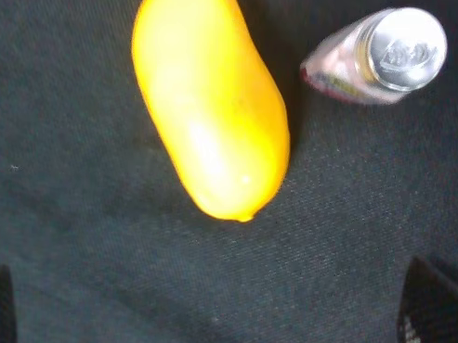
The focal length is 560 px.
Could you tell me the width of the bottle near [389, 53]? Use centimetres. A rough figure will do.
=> 4
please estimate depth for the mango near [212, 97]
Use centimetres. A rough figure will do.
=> 24
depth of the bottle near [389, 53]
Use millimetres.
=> 220
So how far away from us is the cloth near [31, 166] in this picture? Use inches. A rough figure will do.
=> 12
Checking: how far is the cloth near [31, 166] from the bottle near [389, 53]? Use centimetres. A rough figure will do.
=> 18
